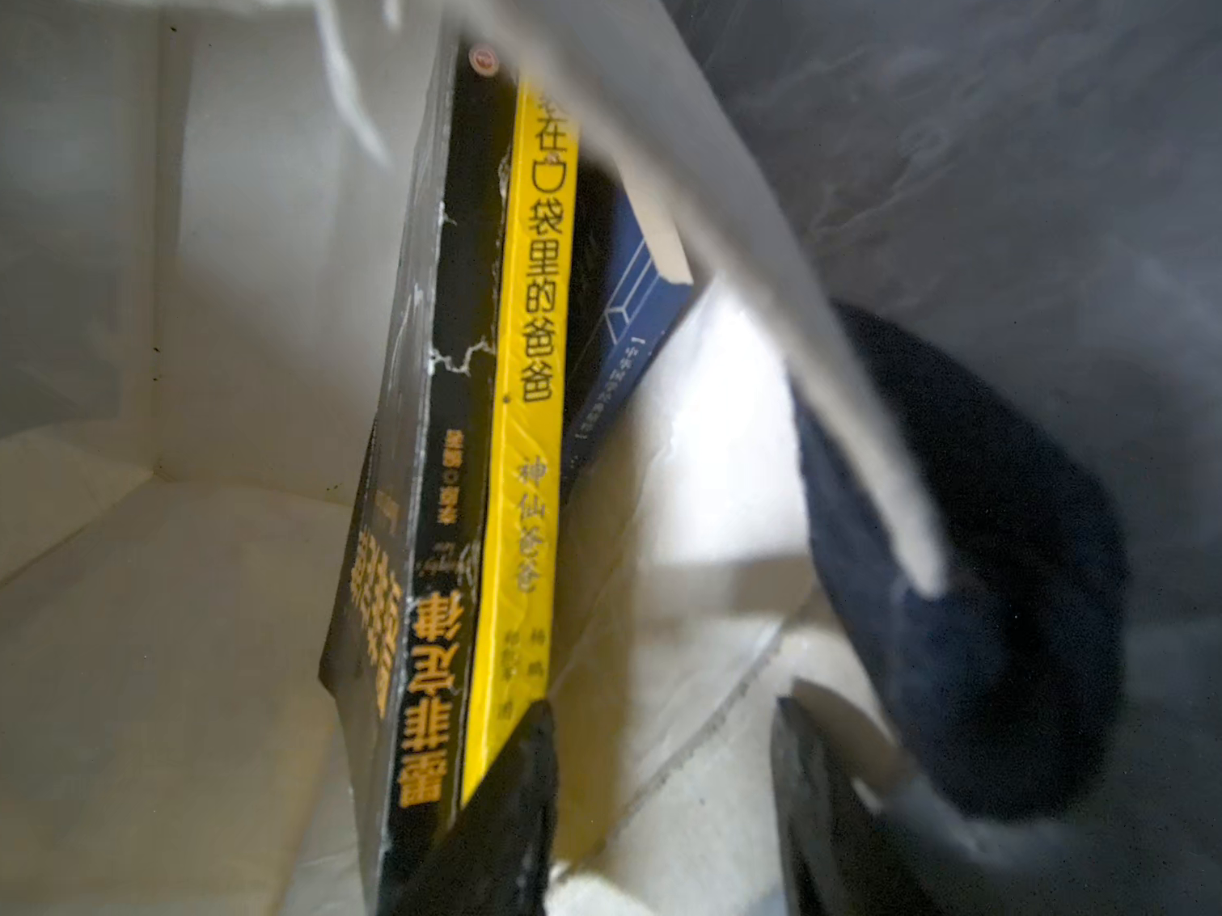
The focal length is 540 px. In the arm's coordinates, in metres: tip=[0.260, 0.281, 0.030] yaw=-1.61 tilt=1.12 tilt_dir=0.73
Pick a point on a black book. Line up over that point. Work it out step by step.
Black book: at (434, 533)
Going straight down, the gripper lands at: (727, 714)
Gap right in the image ≈ -0.022 m
Gap up in the image ≈ 0.030 m
Image right, in the arm's axes = (cos(yaw), sin(yaw)) = (cos(-1.61), sin(-1.61)) = (-0.039, -0.999)
Image up, in the arm's axes = (-sin(yaw), cos(yaw)) = (0.999, -0.039)
Move = gap right × image right + gap up × image up = -0.022 × (-0.039, -0.999) + 0.030 × (0.999, -0.039) = (0.031, 0.021) m
Goal = tip + move = (0.260, 0.281) + (0.031, 0.021) = (0.291, 0.302) m
Distance to move = √(0.031² + 0.021²) = 0.037 m
Already lined up (within 0.02 m)? 0.037 ≥ 0.02, so no
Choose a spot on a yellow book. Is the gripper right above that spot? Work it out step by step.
Yellow book: at (527, 368)
Going straight down, the gripper lands at: (727, 714)
Gap right in the image ≈ -0.011 m
Gap up in the image ≈ 0.061 m
Image right, in the arm's axes = (cos(yaw), sin(yaw)) = (cos(-1.61), sin(-1.61)) = (-0.039, -0.999)
Image up, in the arm's axes = (-sin(yaw), cos(yaw)) = (0.999, -0.039)
Move = gap right × image right + gap up × image up = -0.011 × (-0.039, -0.999) + 0.061 × (0.999, -0.039) = (0.061, 0.009) m
Goal = tip + move = (0.260, 0.281) + (0.061, 0.009) = (0.321, 0.290) m
Distance to move = √(0.061² + 0.009²) = 0.062 m
Lined up (within 0.02 m)? 0.062 ≥ 0.02, so no
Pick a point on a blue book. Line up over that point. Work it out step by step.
Blue book: at (636, 307)
Going straight down, the gripper lands at: (727, 714)
Gap right in the image ≈ 0.001 m
Gap up in the image ≈ 0.073 m
Image right, in the arm's axes = (cos(yaw), sin(yaw)) = (cos(-1.61), sin(-1.61)) = (-0.039, -0.999)
Image up, in the arm's axes = (-sin(yaw), cos(yaw)) = (0.999, -0.039)
Move = gap right × image right + gap up × image up = 0.001 × (-0.039, -0.999) + 0.073 × (0.999, -0.039) = (0.073, -0.004) m
Goal = tip + move = (0.260, 0.281) + (0.073, -0.004) = (0.333, 0.277) m
Distance to move = √(0.073² + (-0.004)²) = 0.073 m
Already lined up (within 0.02 m)? 0.073 ≥ 0.02, so no
